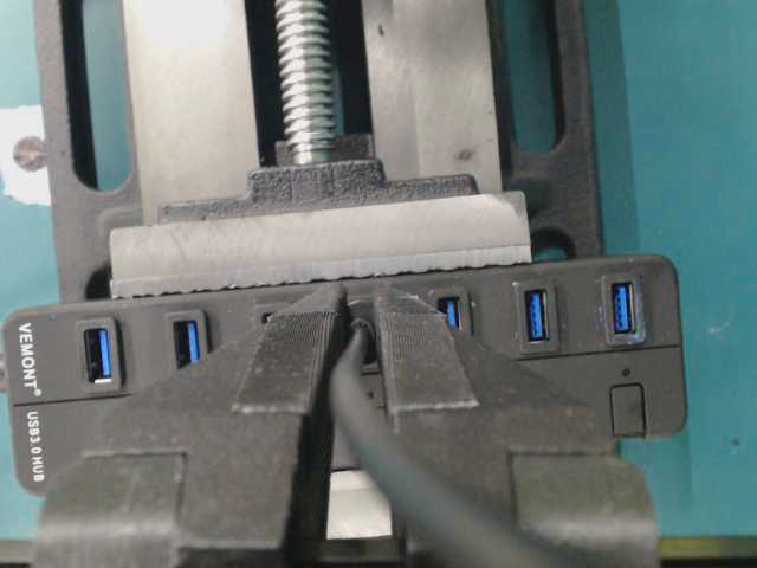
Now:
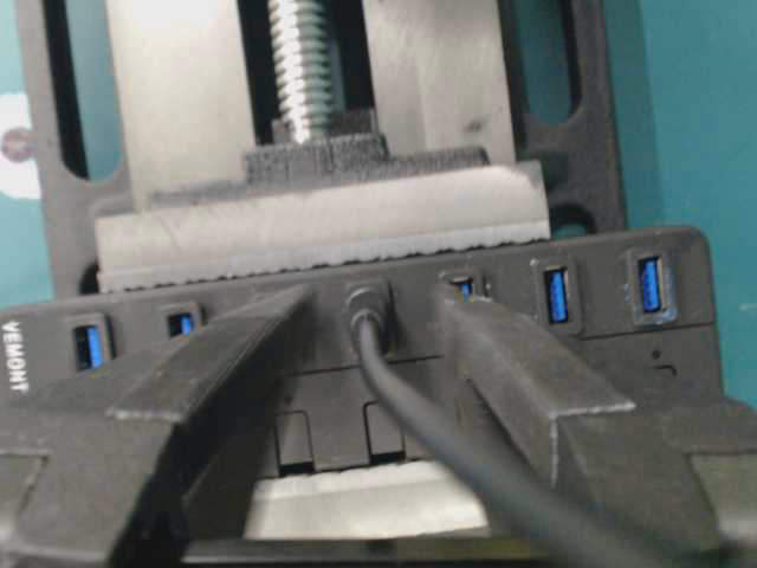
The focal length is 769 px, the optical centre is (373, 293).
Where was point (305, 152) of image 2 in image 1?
[308, 174]
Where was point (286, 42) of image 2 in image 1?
[293, 72]
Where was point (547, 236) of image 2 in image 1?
[528, 259]
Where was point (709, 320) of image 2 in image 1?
[675, 342]
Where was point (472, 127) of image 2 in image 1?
[462, 155]
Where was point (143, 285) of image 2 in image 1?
[151, 293]
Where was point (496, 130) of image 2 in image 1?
[484, 159]
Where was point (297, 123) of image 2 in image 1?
[300, 147]
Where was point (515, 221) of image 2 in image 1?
[499, 245]
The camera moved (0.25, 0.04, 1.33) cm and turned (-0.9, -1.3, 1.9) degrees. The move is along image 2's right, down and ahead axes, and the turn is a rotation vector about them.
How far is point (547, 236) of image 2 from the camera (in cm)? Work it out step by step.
Match in image 1: (528, 259)
Lens distortion: small
Without the rotation = (528, 259) rotated by (0.9, 1.3, -1.9) degrees = (545, 241)
Disparity in y = 241 - 236 = 5 px, too small to triangulate
Estimated depth ≈ 17.3 cm
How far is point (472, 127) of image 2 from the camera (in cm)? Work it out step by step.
Match in image 1: (462, 155)
Lens distortion: small
Without the rotation = (462, 155) rotated by (0.9, 1.3, -1.9) degrees = (475, 139)
Disparity in y = 139 - 127 = 12 px
Pixels from centre = 139 - 293 = -154 px
Depth = (focal length × move down - pixels from centre × move ahead) / disparity = (769 × 0.04 - (-154) × 1.33) / 12 = (30.76 - (-204.82)) / 12 = 235.58 / 12 = 19.6 cm
